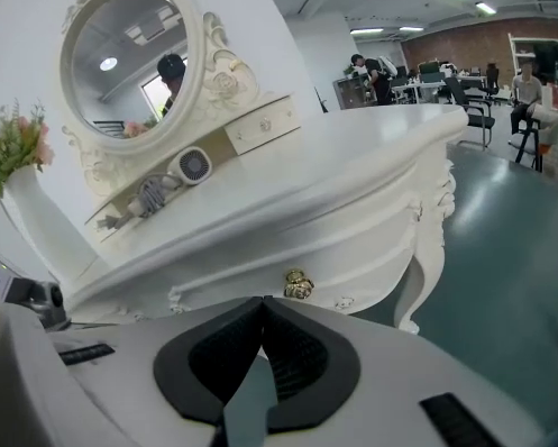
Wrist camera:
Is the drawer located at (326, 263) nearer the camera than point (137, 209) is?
Yes.
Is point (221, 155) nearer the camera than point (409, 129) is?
No.
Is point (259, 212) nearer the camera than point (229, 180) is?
Yes.
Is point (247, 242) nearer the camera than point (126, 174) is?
Yes.
